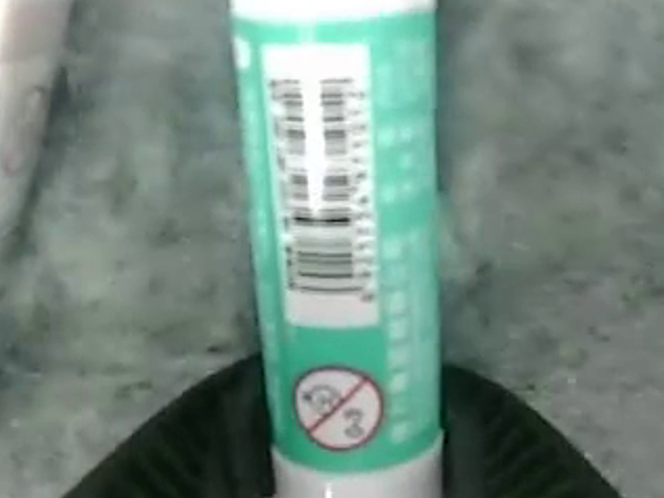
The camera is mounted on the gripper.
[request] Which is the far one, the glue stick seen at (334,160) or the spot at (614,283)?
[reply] spot at (614,283)
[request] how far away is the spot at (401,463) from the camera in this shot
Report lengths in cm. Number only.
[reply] 10.8
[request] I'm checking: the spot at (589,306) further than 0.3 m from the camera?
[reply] No.
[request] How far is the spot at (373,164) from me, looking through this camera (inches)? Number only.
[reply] 3.6
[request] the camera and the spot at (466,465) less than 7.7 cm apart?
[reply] No.
